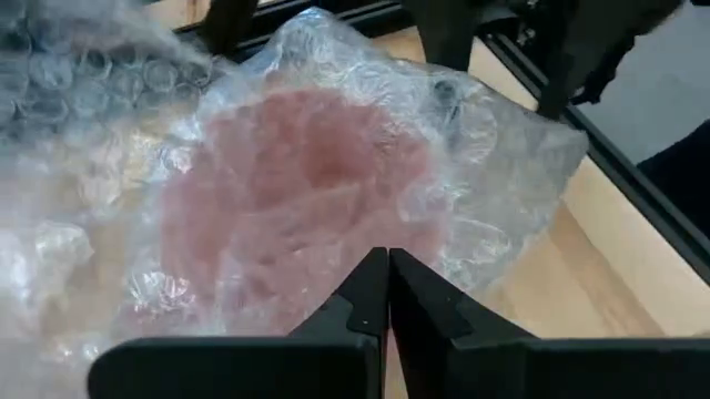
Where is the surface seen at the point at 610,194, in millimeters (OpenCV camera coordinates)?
(154, -5, 218)

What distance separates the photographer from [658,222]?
0.203 metres

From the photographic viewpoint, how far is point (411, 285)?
0.260 feet

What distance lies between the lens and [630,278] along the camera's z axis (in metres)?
0.190

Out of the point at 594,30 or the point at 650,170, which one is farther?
the point at 650,170

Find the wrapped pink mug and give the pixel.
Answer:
[300, 182]

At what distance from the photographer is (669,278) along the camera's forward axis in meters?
0.187

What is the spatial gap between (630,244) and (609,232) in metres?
0.012

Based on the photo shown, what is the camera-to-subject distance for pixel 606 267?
195mm

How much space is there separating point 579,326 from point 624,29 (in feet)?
0.450

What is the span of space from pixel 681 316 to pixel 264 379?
0.739 ft

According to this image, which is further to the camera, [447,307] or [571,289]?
[571,289]

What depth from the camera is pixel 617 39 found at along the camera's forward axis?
13.7cm

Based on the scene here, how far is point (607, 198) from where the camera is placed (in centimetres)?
21.6

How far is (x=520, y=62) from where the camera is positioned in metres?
0.292

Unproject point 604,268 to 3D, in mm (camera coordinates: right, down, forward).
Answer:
(135, 36, 195)

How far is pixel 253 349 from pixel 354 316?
0.032 meters

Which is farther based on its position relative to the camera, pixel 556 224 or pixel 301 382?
pixel 556 224
